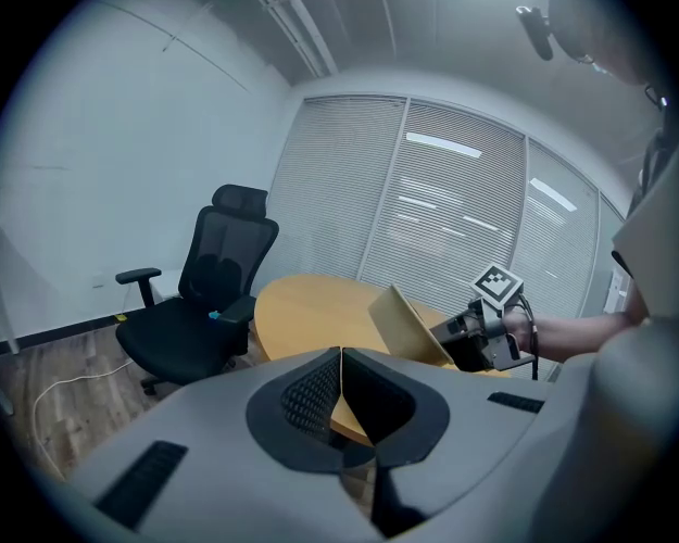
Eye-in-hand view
1. Can you tell how far the point at 409,349 is from the camera in centimetres? No need to be exact. Digits only.
16
2. How far off is the point at 409,162 from the point at 409,349 in centimetres? No need to be exact. Digits only.
148
3. distance camera the container located at 409,327
(Unit: centimetres) No need to be exact. Digits only.
16
4. please estimate depth for the point at 252,174
(Unit: centimetres) No need to be exact. Digits only.
138
5. Does the point at 287,299 fall at a range of less than 70 cm from the camera? Yes or no?
yes
6. How far would I have to move to get from the container located at 409,327 to the point at 482,205 in a straight line in centimetres? No need to be exact. Digits only.
146
7. Please report the distance between the lens and the point at 435,307. (Unit: centimetres) No need to be exact. Digits only.
117
